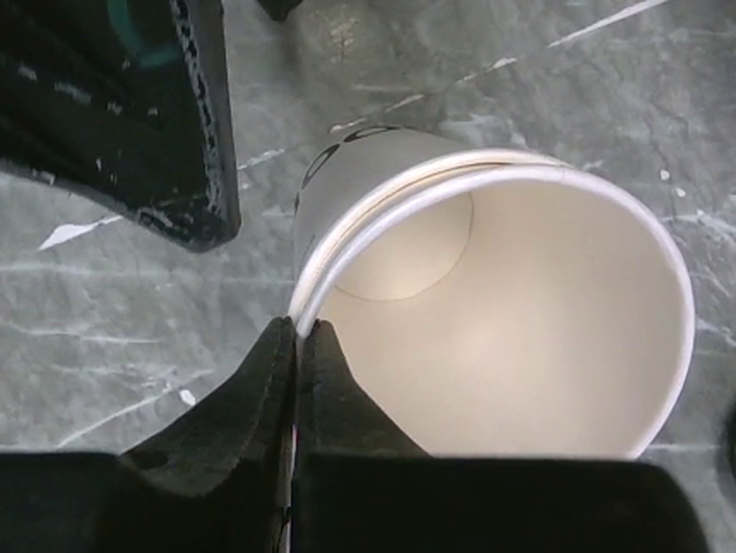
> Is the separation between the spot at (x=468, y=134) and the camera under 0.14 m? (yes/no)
no
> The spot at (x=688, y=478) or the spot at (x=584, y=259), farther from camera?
the spot at (x=688, y=478)
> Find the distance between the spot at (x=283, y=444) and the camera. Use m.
0.081 m
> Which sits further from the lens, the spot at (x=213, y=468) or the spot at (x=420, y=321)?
the spot at (x=420, y=321)
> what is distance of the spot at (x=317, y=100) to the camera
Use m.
0.273 m
